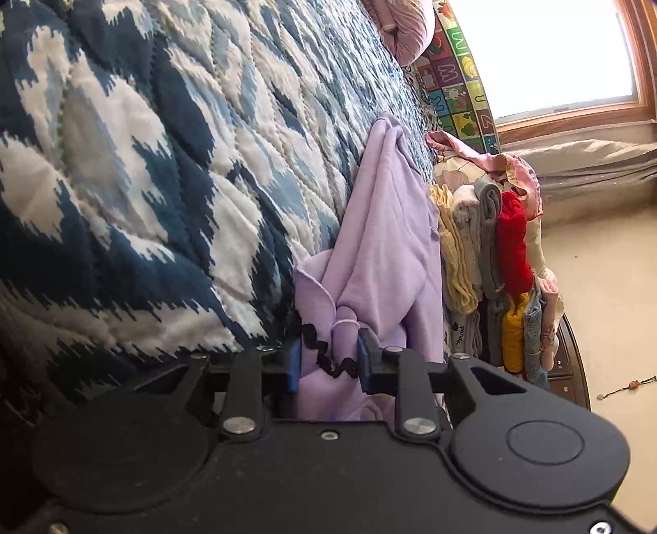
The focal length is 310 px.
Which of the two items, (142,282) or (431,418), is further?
(142,282)

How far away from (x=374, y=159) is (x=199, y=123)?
0.20m

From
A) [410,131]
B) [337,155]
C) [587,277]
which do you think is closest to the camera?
[337,155]

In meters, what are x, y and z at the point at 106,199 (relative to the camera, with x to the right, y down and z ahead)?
(-0.071, -0.020, 0.077)

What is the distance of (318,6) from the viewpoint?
1.051 ft

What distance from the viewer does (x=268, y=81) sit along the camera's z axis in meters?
0.17

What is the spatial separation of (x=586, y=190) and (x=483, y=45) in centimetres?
117.4

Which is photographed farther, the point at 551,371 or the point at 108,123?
the point at 551,371

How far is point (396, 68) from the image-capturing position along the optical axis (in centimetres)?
100.4

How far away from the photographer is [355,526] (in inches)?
1.37

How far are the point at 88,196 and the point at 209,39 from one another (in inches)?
4.35

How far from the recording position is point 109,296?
7.4cm

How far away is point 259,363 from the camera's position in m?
0.09

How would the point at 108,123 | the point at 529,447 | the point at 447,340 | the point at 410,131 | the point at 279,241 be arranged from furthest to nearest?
the point at 410,131, the point at 447,340, the point at 279,241, the point at 108,123, the point at 529,447

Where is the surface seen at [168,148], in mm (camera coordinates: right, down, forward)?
(-61, -44, 98)

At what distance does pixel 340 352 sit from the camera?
5.57 inches

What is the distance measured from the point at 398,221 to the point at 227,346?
186mm

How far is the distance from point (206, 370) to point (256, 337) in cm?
4.3

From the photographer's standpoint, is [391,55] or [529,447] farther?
[391,55]

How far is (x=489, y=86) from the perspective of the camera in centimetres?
149.2

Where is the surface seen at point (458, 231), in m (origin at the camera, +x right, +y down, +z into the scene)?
(0.259, -0.066, 0.576)

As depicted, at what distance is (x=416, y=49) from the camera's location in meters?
0.99

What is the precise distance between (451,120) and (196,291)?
6.304ft
